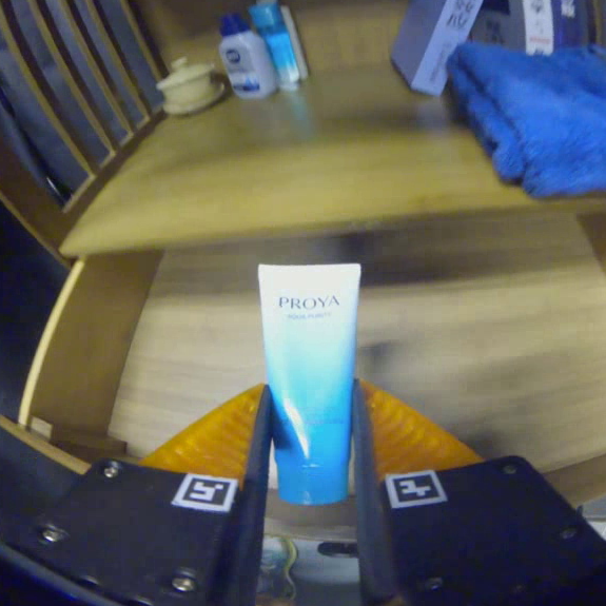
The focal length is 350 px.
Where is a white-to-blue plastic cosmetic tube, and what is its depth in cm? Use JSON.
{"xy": [308, 363], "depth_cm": 12.2}
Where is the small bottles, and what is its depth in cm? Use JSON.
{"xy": [259, 52], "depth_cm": 34.4}
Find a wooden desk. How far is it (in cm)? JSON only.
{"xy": [307, 173], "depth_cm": 24.9}
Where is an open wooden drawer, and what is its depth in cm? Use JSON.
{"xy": [475, 341], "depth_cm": 24.2}
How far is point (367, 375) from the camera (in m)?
0.244
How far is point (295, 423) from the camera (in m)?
0.118
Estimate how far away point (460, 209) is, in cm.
19.4
